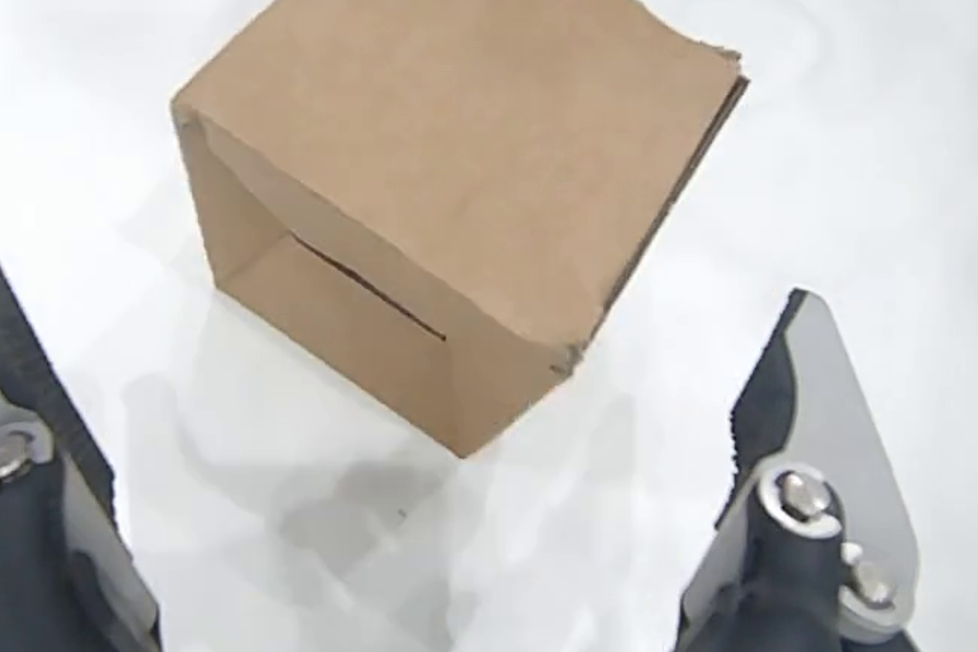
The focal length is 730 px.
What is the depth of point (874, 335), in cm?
22.1
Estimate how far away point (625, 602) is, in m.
0.175
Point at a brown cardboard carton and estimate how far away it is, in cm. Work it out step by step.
Pixel: (434, 161)
Edges: (237, 36), (629, 273)
Span in the image = √((629 - 237)² + (273 - 36)²) = 458 px
Physical span ≈ 8.1 cm
Distance = focal length × physical span / span in the image = 730 × 8.1 / 458 = 12.9 cm
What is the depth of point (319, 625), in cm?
16.3
